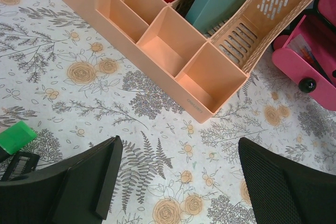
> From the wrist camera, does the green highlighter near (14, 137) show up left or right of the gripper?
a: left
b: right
a
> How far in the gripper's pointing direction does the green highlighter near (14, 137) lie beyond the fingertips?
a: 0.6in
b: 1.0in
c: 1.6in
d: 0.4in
c
